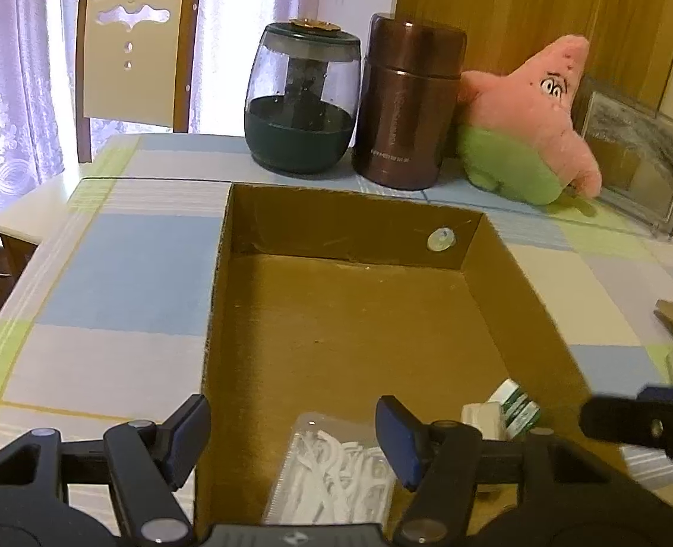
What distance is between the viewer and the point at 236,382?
0.256 metres

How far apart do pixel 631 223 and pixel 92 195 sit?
0.715 m

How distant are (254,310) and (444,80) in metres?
0.327

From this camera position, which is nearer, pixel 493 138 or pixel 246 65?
pixel 493 138

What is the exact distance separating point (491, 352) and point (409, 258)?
0.358 ft

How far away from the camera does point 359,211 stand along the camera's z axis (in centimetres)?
34.9

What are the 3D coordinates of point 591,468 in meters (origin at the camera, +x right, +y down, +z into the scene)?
(0.053, 0.038, 0.073)

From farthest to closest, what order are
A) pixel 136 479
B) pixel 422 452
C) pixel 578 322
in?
pixel 578 322
pixel 422 452
pixel 136 479

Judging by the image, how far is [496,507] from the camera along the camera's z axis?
0.209 m

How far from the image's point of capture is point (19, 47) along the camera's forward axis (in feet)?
3.298

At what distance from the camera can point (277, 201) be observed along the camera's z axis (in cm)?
33.3

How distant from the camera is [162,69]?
0.950 metres

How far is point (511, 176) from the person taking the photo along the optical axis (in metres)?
0.500

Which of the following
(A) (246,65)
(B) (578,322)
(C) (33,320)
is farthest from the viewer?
(A) (246,65)

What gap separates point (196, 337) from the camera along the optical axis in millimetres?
281

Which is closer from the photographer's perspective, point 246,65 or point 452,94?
point 452,94

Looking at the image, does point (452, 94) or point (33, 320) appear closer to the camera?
point (33, 320)

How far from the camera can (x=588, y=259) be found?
0.457m

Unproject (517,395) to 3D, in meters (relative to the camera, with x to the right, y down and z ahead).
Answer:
(0.113, 0.073, 0.251)

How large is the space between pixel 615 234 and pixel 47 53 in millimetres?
1517

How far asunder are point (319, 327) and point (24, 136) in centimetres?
147.0

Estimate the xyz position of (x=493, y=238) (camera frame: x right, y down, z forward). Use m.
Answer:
(0.128, -0.029, 0.346)

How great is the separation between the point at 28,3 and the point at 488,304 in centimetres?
147.8
